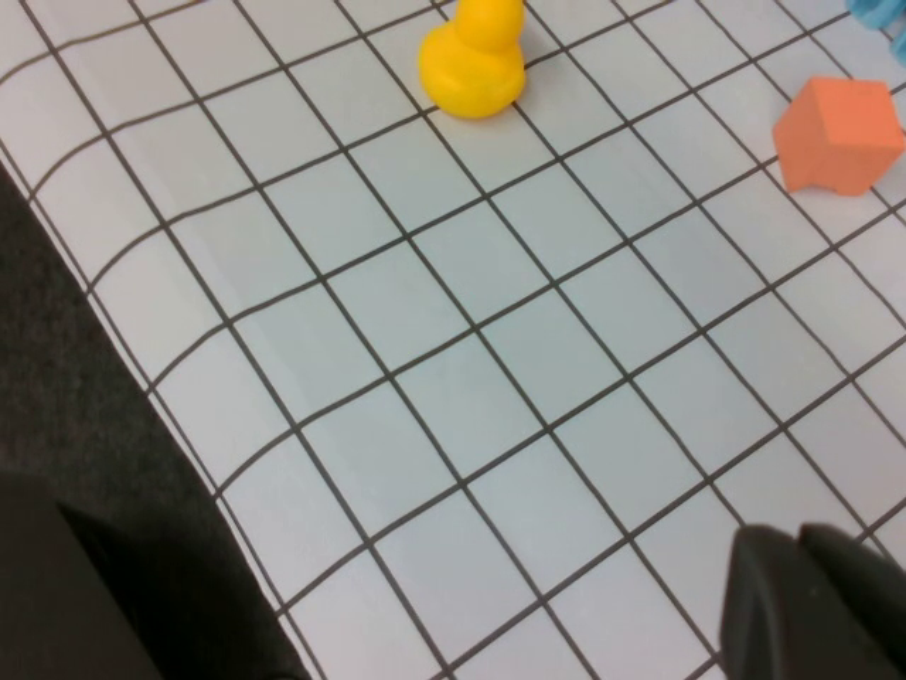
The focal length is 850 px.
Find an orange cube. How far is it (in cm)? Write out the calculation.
Pixel: (838, 135)
Opposite edges: (835, 189), (843, 78)
Size in pixels = √((843 - 835)² + (189 - 78)²) = 111 px
Real size ≈ 4.7 cm
Distance = focal length · real size / size in pixels = 850 · 4.7 / 111 = 36.0 cm
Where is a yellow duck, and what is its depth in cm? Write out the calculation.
Pixel: (470, 57)
Opposite edges: (419, 58), (523, 58)
Size in pixels = 523 - 419 = 104 px
Real size ≈ 4.4 cm
Distance = focal length · real size / size in pixels = 850 · 4.4 / 104 = 36.0 cm
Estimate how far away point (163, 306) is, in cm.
32.0
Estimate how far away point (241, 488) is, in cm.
29.6
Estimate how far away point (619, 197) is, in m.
0.37
